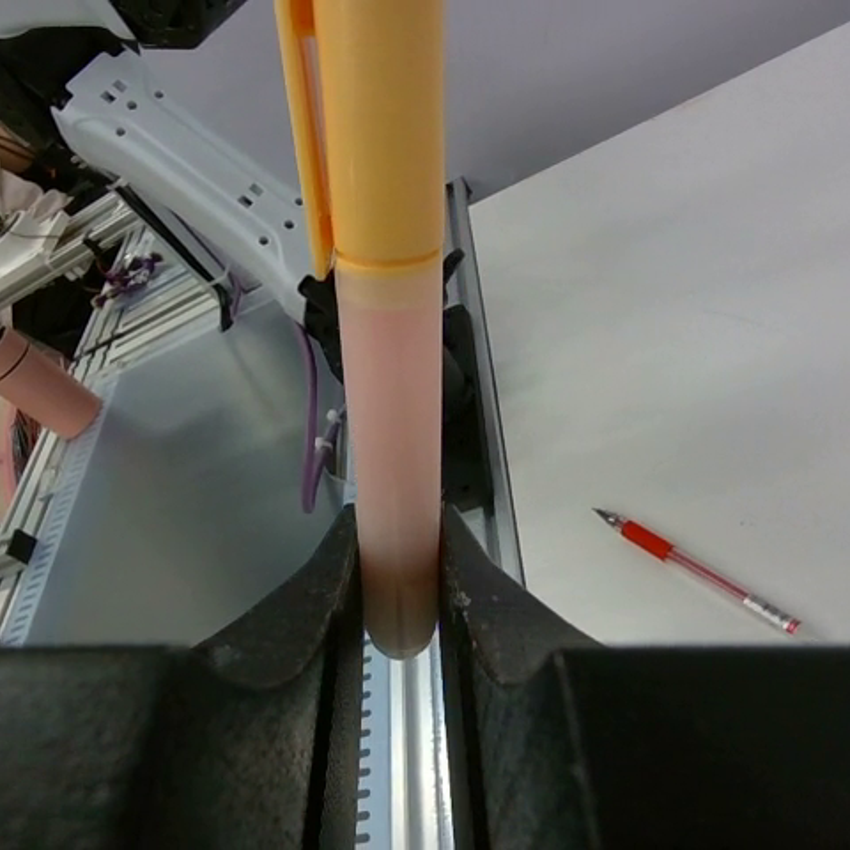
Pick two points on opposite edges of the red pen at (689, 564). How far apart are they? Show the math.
Real size: about 12.2 cm
Opposite edges: (594, 508), (798, 629)
Size in pixels = sqrt((798 - 594)^2 + (629 - 508)^2) = 237 px
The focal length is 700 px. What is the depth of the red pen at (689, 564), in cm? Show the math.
Distance from the camera = focal length * real size / size in pixels = 700 * 12.2 / 237 = 36.0 cm
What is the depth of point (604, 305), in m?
0.51
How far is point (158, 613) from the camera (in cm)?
55.4
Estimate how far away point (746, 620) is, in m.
0.34
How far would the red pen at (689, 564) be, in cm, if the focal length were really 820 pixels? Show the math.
Distance from the camera = focal length * real size / size in pixels = 820 * 12.2 / 237 = 42.2 cm
